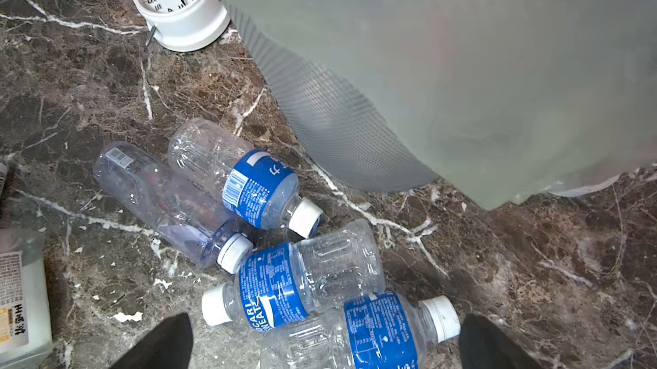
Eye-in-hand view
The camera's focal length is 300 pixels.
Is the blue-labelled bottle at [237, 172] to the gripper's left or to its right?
Left.

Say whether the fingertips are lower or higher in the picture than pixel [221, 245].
Lower.

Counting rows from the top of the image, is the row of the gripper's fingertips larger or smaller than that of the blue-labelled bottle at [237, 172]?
Larger.

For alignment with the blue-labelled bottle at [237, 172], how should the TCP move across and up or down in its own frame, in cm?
Left: 7.6cm; down: 4.2cm.

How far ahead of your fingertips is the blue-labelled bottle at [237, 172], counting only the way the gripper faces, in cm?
17.8cm.

